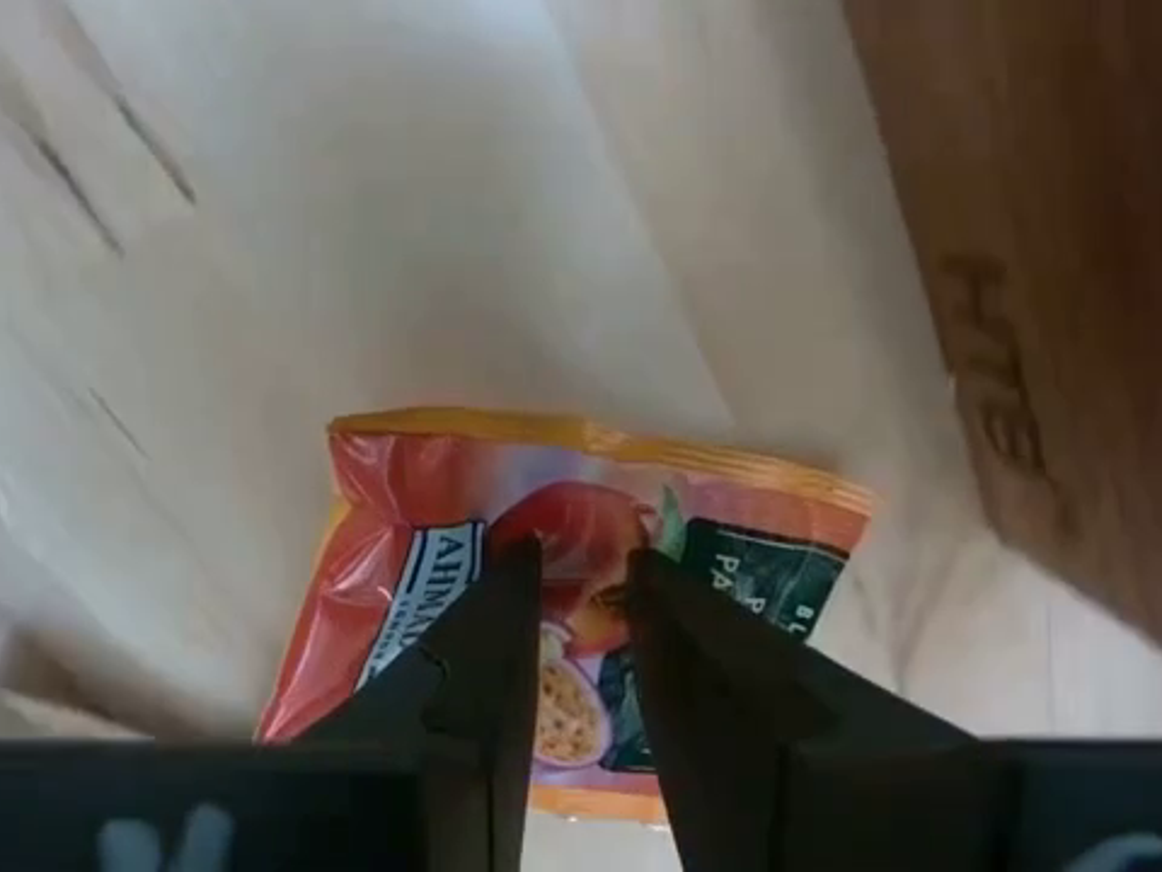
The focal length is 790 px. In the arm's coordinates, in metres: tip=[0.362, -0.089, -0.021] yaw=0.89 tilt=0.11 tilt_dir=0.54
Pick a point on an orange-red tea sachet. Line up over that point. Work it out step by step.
Orange-red tea sachet: pixel (562, 594)
Spot straight below the gripper: (583, 575)
Error right in the picture ≈ -0.004 m
Error up in the picture ≈ 0.003 m
Picture right, in the arm's axes = (cos(yaw), sin(yaw)) = (cos(0.89), sin(0.89)) = (0.629, 0.777)
Picture up, in the arm's axes = (-sin(yaw), cos(yaw)) = (-0.777, 0.629)
Move = error right × picture right + error up × picture up = -0.004 × (0.629, 0.777) + 0.003 × (-0.777, 0.629) = (-0.005, -0.001) m
Target = tip + move = (0.362, -0.089) + (-0.005, -0.001) = (0.357, -0.090) m
Length of the move = √((-0.005)² + (-0.001)²) = 0.005 m
Lined up already (within 0.02 m)? 0.005 < 0.02, so yes
